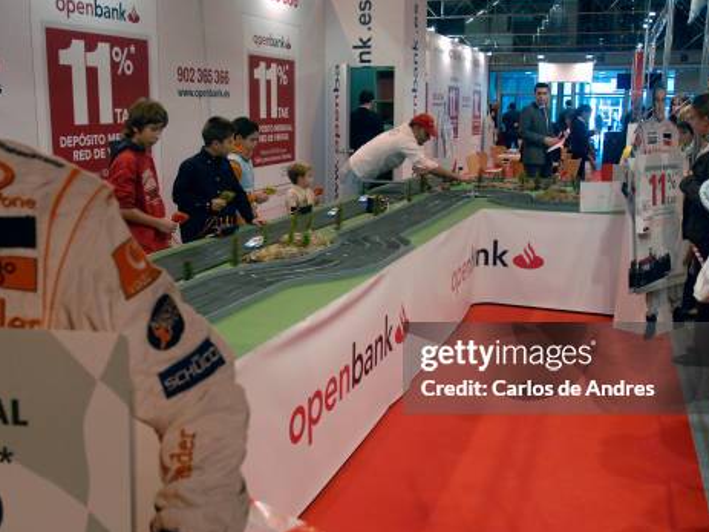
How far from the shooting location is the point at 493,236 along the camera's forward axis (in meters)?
5.21

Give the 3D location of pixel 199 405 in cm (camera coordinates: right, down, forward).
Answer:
(-21, 19, 102)

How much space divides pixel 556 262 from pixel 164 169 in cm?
289

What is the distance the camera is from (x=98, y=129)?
481cm

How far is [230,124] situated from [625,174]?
2.80 metres

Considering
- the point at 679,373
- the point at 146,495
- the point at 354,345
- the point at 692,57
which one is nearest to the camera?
the point at 146,495

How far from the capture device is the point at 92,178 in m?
0.99

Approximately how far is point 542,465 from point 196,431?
2444mm

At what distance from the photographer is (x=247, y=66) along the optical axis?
6742mm

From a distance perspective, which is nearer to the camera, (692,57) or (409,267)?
(409,267)

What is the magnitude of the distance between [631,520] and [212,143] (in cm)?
248

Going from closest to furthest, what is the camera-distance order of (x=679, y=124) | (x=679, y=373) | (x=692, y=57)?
(x=679, y=373)
(x=679, y=124)
(x=692, y=57)

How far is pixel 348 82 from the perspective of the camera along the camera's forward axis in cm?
824

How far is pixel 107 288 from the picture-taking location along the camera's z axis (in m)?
0.98

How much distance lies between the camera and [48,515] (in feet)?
2.98

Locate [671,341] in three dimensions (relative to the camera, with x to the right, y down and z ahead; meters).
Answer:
(1.87, 0.44, 4.59)

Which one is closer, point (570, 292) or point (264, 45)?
point (570, 292)

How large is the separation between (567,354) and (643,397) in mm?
621

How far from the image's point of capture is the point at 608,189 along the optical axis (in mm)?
5072

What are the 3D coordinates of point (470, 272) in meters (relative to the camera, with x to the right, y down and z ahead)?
(0.77, 0.04, 5.08)

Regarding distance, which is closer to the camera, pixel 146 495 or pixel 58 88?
pixel 146 495

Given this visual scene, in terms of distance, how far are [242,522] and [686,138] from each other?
6.00 meters

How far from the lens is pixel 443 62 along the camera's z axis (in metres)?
12.4
